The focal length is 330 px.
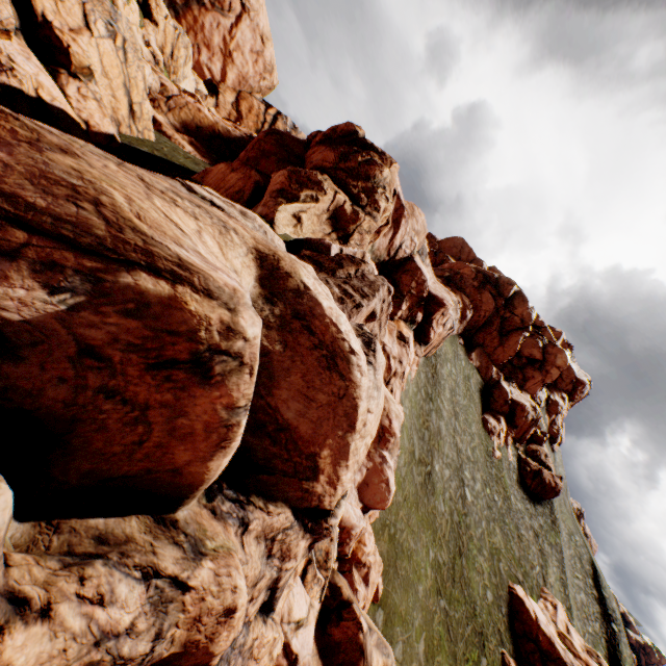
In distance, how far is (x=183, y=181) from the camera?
6.84m

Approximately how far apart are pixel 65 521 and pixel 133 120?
3127cm

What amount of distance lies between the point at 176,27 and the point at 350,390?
6038 cm

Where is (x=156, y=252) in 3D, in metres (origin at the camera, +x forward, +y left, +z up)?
(3.21, 1.70, 0.78)

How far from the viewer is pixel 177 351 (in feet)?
10.3

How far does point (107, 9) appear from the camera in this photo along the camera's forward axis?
73.6 feet

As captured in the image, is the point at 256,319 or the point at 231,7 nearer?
the point at 256,319

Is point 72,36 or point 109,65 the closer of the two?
point 72,36

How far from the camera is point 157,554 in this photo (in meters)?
3.53

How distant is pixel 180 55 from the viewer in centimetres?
4553

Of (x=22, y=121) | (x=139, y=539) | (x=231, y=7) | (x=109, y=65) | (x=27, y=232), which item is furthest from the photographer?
(x=231, y=7)

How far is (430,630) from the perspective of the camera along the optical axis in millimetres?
23734

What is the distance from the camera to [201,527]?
4.16m

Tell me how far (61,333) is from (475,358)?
51.4 meters

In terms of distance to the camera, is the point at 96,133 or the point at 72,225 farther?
the point at 96,133

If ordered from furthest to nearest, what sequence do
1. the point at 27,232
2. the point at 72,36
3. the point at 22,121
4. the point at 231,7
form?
the point at 231,7 → the point at 72,36 → the point at 22,121 → the point at 27,232

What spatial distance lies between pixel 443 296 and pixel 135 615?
29135 millimetres

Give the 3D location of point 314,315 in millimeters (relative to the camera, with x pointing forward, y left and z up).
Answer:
(5680, 311, 293)

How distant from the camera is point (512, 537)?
3922cm

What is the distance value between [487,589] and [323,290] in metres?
38.0

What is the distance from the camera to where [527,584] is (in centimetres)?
3672

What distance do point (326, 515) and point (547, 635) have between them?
1614 inches

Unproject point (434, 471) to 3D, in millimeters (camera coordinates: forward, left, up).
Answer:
(30438, -9274, -12698)
